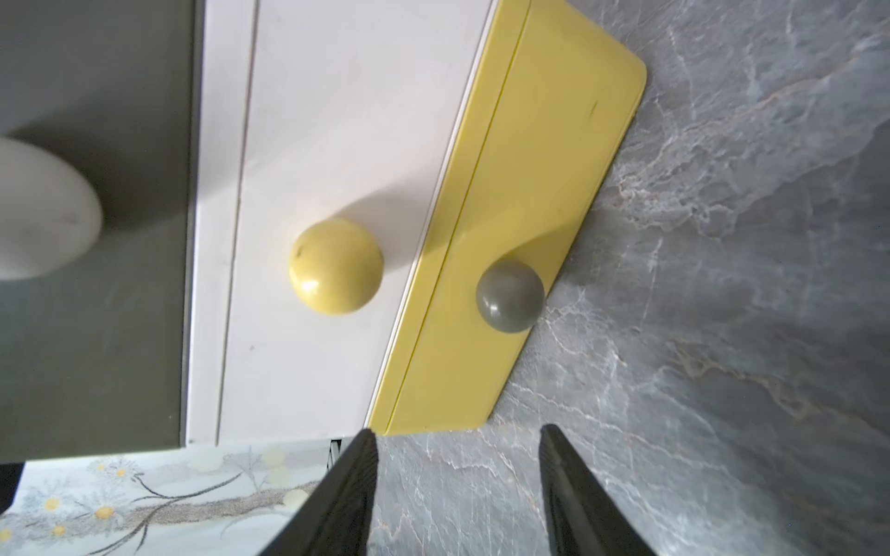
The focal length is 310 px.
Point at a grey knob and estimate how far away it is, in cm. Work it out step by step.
Pixel: (509, 297)
Edges: (491, 326), (529, 266)
Apparent span = sqrt((529 - 491)^2 + (326 - 266)^2) = 71 px
Real span: about 2.8 cm
Distance = focal length * real span / apparent span = 310 * 2.8 / 71 = 12.2 cm
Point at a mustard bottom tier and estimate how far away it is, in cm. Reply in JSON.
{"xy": [529, 192], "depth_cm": 12.5}
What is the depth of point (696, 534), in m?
0.093
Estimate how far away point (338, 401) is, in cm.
13.9
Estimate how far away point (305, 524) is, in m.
0.063
